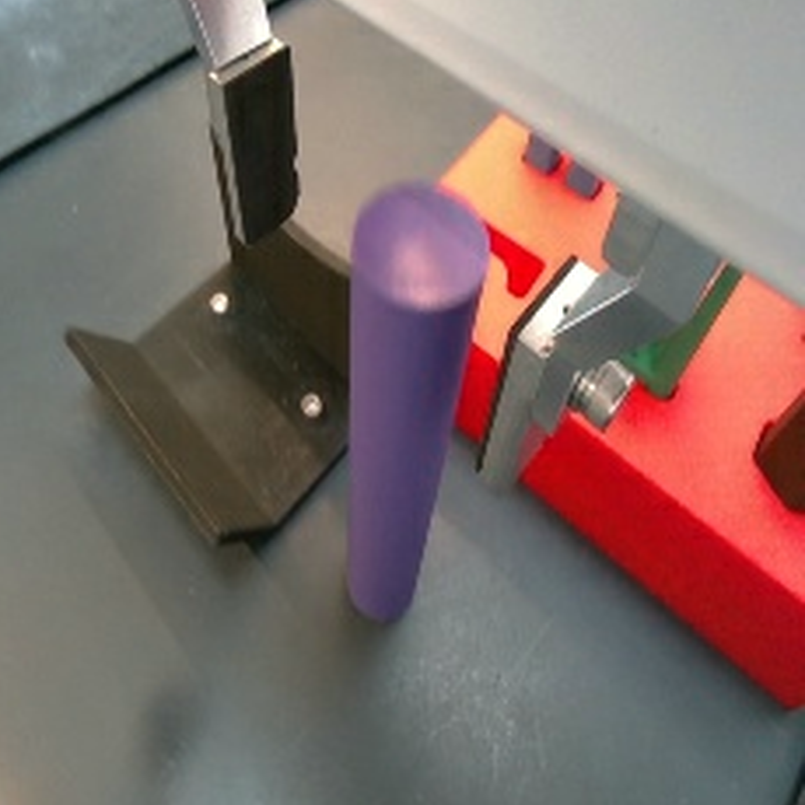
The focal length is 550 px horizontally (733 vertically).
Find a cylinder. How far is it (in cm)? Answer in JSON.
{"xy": [418, 250], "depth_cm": 12.4}
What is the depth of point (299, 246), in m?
0.262
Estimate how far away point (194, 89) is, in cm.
41.4
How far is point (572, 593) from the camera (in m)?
0.247
